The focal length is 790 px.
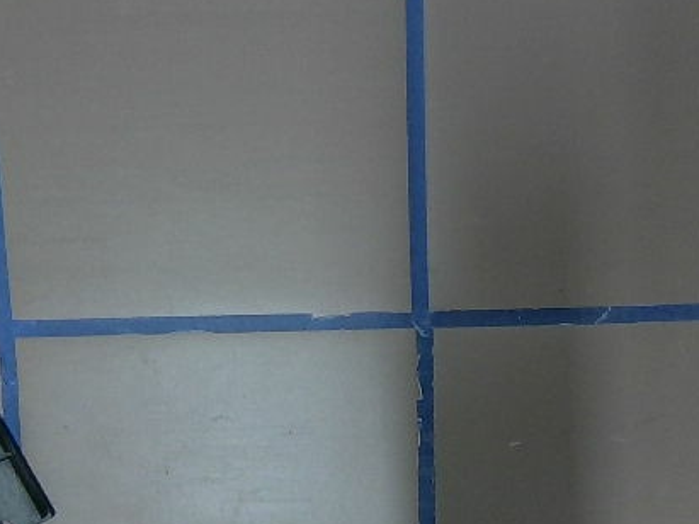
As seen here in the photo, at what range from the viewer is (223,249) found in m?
0.454

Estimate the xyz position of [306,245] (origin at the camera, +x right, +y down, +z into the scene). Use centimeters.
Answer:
(-2.4, -0.9, 45.1)

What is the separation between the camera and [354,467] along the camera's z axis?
45.6 centimetres

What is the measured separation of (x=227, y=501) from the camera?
461 mm

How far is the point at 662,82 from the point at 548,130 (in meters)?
0.068

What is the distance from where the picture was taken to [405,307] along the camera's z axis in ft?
1.477

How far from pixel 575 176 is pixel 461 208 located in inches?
2.61

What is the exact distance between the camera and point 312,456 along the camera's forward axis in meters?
0.457

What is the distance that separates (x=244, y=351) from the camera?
1.497ft

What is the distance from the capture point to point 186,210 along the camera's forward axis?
17.86 inches

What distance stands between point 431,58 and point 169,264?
0.187 m

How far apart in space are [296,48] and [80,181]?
14.3cm

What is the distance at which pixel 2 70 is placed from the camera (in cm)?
45.5

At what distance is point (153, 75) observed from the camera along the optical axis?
451 mm

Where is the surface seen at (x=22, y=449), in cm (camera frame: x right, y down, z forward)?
(-19.1, 11.0, 46.5)

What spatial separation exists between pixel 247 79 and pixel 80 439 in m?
0.229

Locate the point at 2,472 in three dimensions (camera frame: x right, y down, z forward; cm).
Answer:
(-19.9, 12.1, 45.6)

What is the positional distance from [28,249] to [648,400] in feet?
1.203
